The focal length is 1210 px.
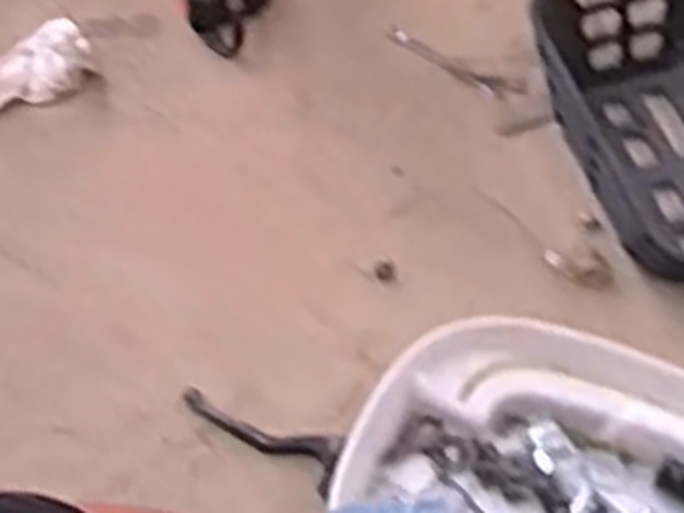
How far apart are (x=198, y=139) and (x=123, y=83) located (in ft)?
0.286

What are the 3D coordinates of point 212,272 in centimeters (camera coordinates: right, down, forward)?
(-10.4, 1.3, 97.5)

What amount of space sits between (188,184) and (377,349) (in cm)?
21.0

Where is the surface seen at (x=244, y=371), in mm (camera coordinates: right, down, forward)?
(-75, 87, 934)

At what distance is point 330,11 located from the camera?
1122 mm

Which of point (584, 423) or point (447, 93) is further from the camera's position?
point (447, 93)

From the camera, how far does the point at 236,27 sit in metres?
1.074

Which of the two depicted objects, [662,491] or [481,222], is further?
[481,222]

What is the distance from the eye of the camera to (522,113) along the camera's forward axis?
1.072m

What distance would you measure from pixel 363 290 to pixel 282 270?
0.065 meters

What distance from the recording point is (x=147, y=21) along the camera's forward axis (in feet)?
3.605

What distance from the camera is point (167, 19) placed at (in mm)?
1103

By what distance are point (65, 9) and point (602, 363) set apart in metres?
0.560

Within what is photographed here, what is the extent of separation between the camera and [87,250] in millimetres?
978

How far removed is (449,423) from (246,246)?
213mm

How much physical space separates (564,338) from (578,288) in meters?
0.085

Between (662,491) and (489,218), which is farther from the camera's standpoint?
(489,218)

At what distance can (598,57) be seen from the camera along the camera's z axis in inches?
42.21

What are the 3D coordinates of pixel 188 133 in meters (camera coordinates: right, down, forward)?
(-0.132, -0.105, 1.037)

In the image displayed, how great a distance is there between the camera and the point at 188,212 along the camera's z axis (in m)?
0.997

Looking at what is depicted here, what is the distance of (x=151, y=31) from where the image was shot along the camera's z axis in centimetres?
109.1
